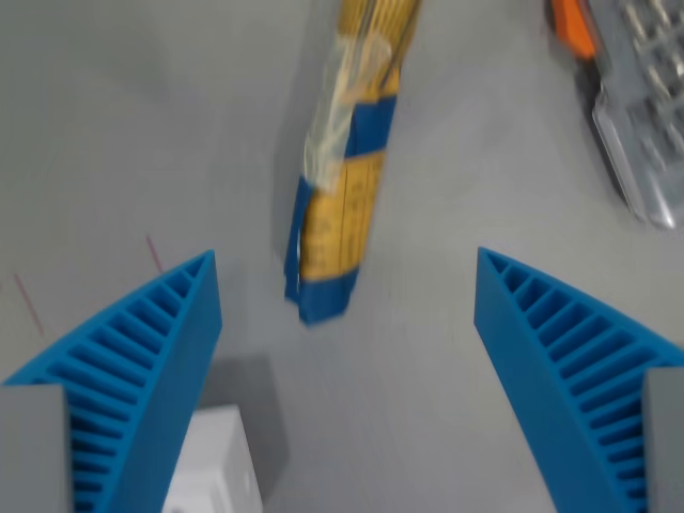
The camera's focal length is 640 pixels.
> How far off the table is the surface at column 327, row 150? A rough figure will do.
Its height is 4 centimeters.
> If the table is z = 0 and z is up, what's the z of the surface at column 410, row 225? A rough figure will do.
It's 0 centimeters up.
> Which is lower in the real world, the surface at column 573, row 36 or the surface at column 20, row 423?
The surface at column 573, row 36 is lower.
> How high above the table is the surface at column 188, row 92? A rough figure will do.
Its height is 0 centimeters.
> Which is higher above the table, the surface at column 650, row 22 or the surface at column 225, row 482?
It's the surface at column 225, row 482.
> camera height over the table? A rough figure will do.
It's 28 centimeters up.
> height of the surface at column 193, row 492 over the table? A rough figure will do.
Its height is 5 centimeters.
